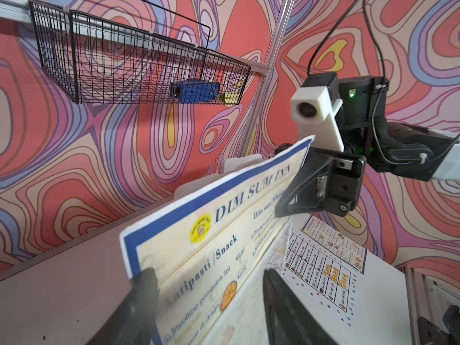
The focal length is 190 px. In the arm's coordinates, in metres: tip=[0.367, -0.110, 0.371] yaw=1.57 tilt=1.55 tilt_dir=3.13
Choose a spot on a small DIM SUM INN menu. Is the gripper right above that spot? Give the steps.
Small DIM SUM INN menu: pixel (204, 239)
Where the gripper would land: (192, 331)
Offset right in the image ≈ -0.004 m
Offset up in the image ≈ 0.018 m
Image right, in the arm's axes = (cos(yaw), sin(yaw)) = (cos(1.57), sin(1.57)) = (0.001, 1.000)
Image up, in the arm's axes = (-sin(yaw), cos(yaw)) = (-1.000, 0.001)
Move = offset right × image right + offset up × image up = -0.004 × (0.001, 1.000) + 0.018 × (-1.000, 0.001) = (-0.018, -0.004) m
New position = tip + move = (0.367, -0.110) + (-0.018, -0.004) = (0.349, -0.114) m
Length of the move = √((-0.018)² + (-0.004)²) = 0.018 m
Lined up (within 0.02 m)? 0.018 < 0.02, so yes
